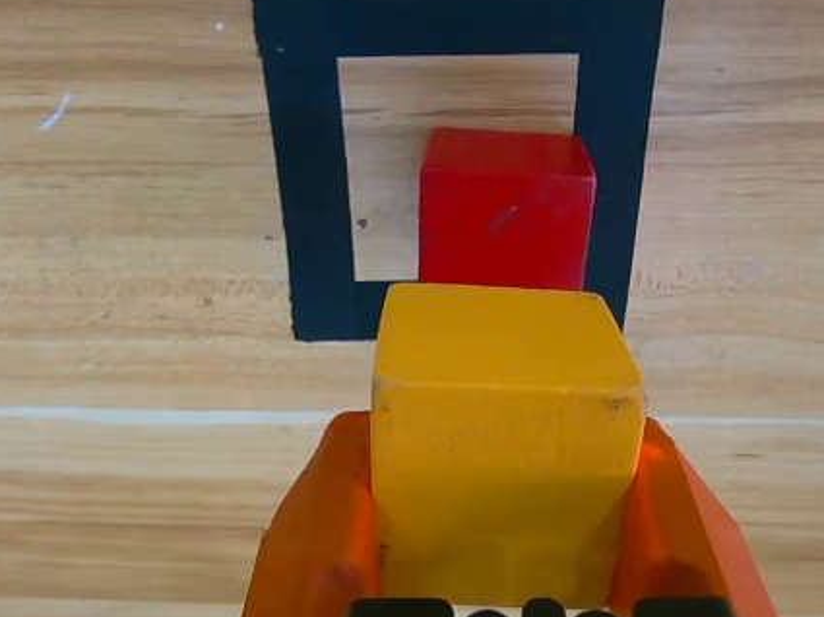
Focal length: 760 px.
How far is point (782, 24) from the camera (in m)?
0.187
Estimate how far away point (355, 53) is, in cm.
19.4
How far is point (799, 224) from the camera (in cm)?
21.3
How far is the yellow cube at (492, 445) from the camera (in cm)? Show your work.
Real size ≈ 4.0 cm
Endpoints: (372, 440), (637, 452)
Size in pixels = √((637 - 372)² + (452 - 440)²) = 265 px
Distance from the camera = focal length × real size / size in pixels = 760 × 4.0 / 265 = 11.5 cm
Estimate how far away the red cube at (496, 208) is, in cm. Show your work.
Real size ≈ 3.9 cm
Endpoints: (419, 204), (589, 213)
Size in pixels = √((589 - 419)² + (213 - 204)²) = 170 px
Distance from the camera = focal length × real size / size in pixels = 760 × 3.9 / 170 = 17.4 cm
